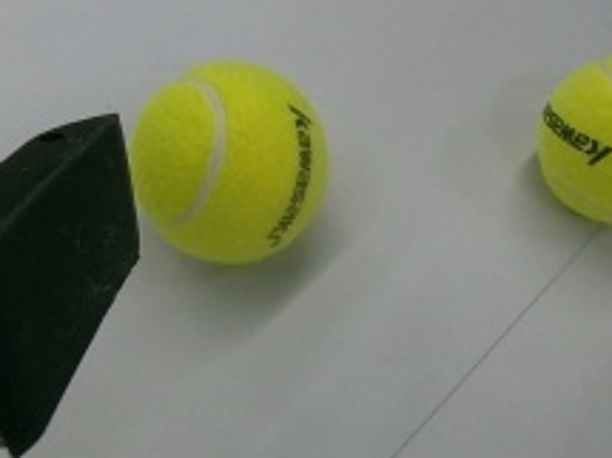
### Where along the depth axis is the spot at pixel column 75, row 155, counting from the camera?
8.3 cm

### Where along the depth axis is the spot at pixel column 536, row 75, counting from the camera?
28.9 cm

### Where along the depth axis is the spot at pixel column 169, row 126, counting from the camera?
18.4 cm

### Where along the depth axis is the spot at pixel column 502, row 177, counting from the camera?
25.6 cm

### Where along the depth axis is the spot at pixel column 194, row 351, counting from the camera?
21.1 cm

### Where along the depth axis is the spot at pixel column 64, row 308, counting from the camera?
8.0 cm

